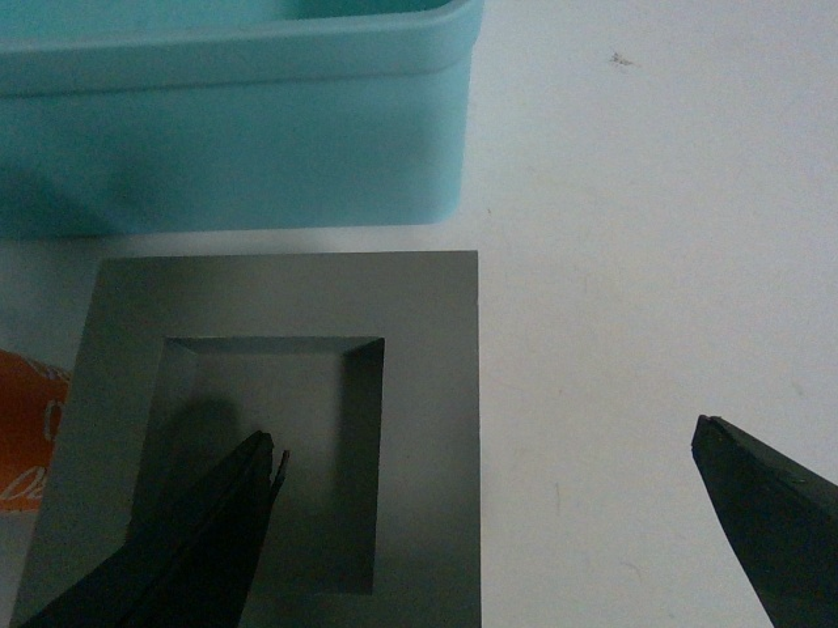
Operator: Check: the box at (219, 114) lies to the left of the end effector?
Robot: yes
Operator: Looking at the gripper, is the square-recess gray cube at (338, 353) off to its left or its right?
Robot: left
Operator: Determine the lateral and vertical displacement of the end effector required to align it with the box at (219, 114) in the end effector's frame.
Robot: left 6.4 cm and up 4.7 cm
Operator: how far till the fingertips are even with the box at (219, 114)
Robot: ~7.9 cm
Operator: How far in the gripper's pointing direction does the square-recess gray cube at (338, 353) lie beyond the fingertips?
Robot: ~2.9 cm
